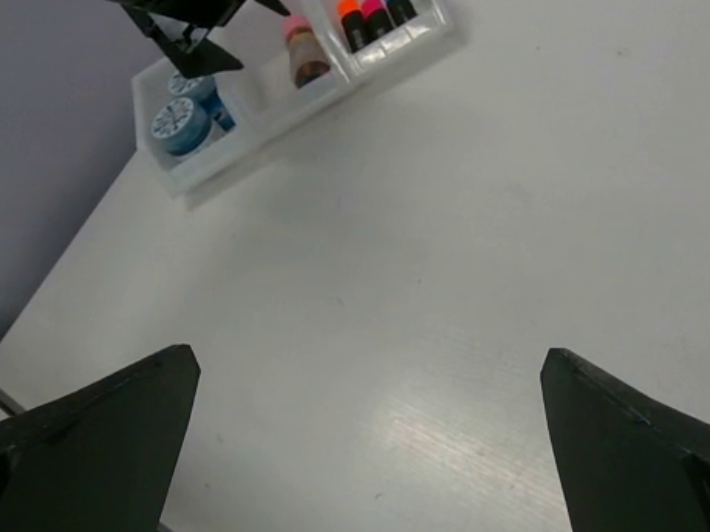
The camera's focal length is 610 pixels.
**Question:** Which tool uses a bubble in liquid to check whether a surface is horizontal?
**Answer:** A spirit level

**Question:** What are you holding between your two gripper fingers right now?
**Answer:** Nothing

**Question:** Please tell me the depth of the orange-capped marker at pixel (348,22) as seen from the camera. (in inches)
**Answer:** 27.7 inches

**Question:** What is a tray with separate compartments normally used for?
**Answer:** It is used to keep small items sorted and stored together.

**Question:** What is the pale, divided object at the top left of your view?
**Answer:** A plastic organizer tray

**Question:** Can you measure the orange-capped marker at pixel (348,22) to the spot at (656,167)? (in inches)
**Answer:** 15.5 inches

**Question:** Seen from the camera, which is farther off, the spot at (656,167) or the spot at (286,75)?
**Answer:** The spot at (286,75)

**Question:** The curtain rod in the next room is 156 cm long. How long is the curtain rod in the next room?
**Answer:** 156 cm

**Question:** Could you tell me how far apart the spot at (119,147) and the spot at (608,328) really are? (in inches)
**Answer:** 27.7 inches

